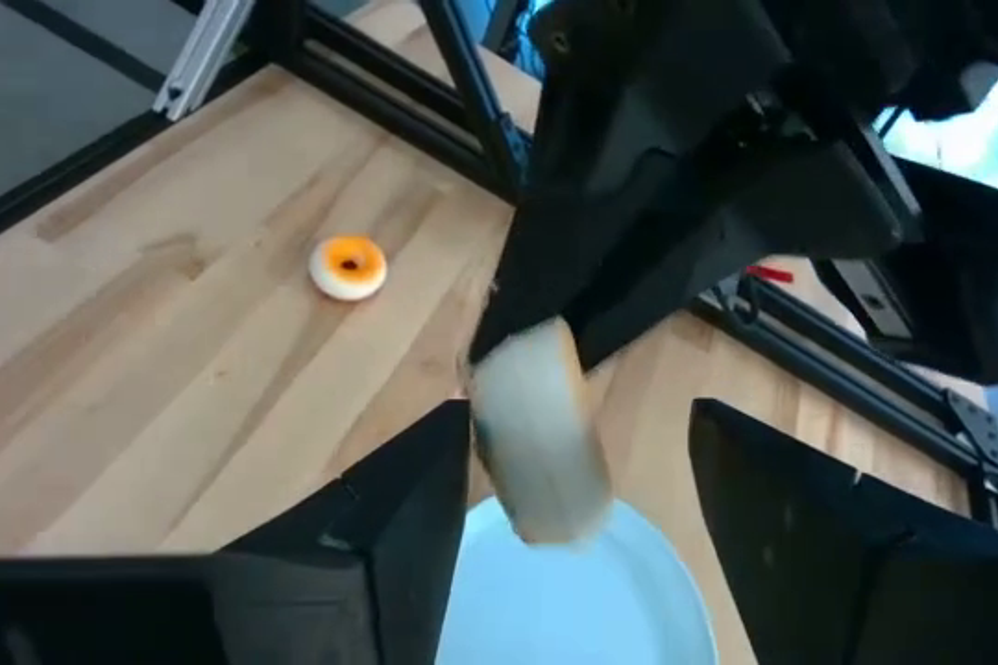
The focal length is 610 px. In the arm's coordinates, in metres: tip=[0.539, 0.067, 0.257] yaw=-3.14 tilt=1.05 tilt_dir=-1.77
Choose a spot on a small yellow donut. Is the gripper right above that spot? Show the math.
Small yellow donut: pixel (348, 265)
Where the gripper would land: (583, 448)
Gap right in the image ~ -0.067 m
Gap up in the image ~ 0.232 m
Image right, in the arm's axes = (cos(yaw), sin(yaw)) = (cos(-3.14), sin(-3.14)) = (-1.000, -0.002)
Image up, in the arm's axes = (-sin(yaw), cos(yaw)) = (0.002, -1.000)
Move = gap right * image right + gap up * image up = -0.067 * (-1.000, -0.002) + 0.232 * (0.002, -1.000) = (0.067, -0.232) m
Goal = tip + move = (0.539, 0.067) + (0.067, -0.232) = (0.606, -0.165) m
Distance to move = sqrt(0.067**2 + (-0.232)**2) = 0.241 m
Lined up (within 0.02 m)? 0.241 >= 0.02, so no
